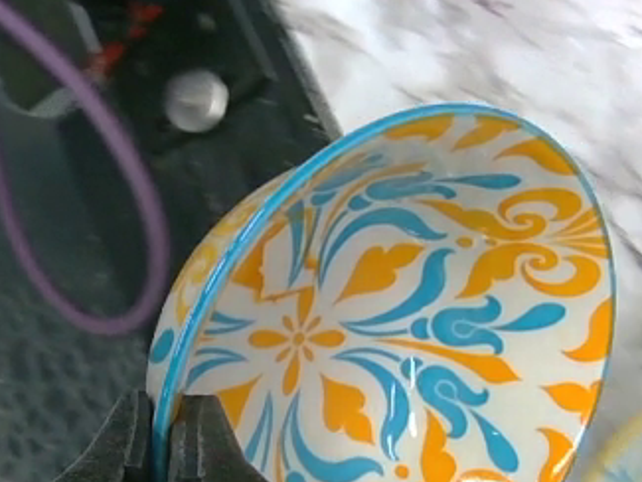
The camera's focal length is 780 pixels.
[request] How far is the flowery bowl at (400,328) located from the point at (447,451)?
[reply] 0.032 m
[request] Tell me the distance from the camera to the flowery bowl at (400,328).
[reply] 0.187 m
[request] I'm trying to figure out how much farther back the point at (48,372) is than the point at (447,451). Any idea?
[reply] 0.198 m
[request] does the point at (186,123) sit closer to the lens than the point at (137,437) does
[reply] no
[request] Can you tell if the point at (546,198) is more than 0.4 m away from the camera?
[reply] no
